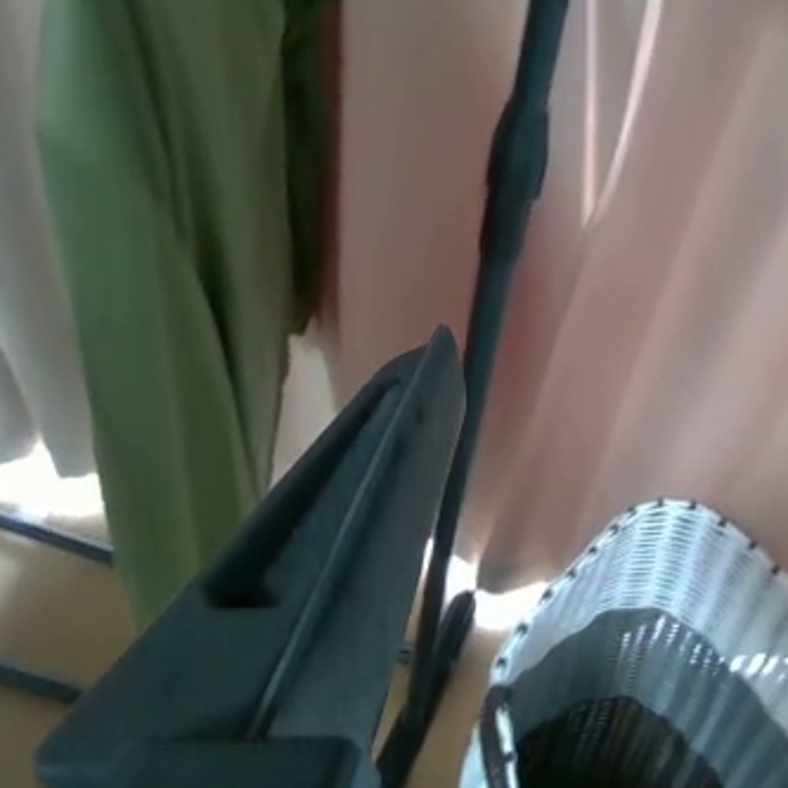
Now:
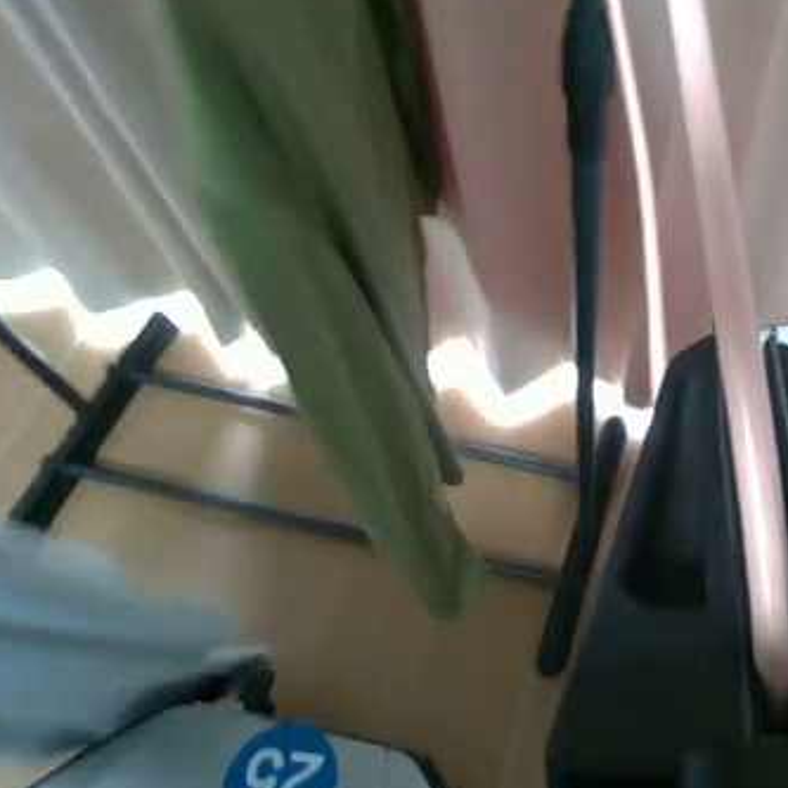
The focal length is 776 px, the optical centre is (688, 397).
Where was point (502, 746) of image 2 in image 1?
out of view
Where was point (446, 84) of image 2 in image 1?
[353, 198]
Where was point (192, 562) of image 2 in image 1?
out of view
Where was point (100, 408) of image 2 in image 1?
out of view
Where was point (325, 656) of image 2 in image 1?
out of view
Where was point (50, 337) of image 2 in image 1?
out of view
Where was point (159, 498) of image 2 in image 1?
out of view
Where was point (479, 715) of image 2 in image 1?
out of view
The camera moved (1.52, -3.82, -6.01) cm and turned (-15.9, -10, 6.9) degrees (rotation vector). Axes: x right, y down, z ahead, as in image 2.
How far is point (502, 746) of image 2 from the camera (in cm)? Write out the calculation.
In image 1: out of view, so can't triangulate
Depth by eye ≈ 99.5 cm
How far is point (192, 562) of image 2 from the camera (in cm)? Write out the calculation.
In image 1: out of view, so can't triangulate
Depth by eye ≈ 104.5 cm
